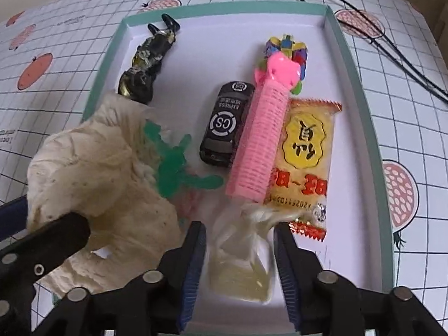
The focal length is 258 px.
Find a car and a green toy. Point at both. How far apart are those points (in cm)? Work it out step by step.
Car: at (226, 127), depth ≈ 17.2 cm
Green toy: at (172, 168), depth ≈ 16.3 cm
Gap across the image ≈ 4.4 cm
Depth gap = 17.2 - 16.3 = 0.9 cm
Total distance = √(gap across the image² + depth gap²) = √(4.4² + 0.9²) = 4.5 cm
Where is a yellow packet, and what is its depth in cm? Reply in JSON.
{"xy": [305, 159], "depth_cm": 16.3}
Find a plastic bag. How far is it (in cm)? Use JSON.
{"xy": [241, 268], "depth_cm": 11.9}
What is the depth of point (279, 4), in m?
0.235
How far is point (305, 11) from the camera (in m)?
0.237
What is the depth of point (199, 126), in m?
0.209
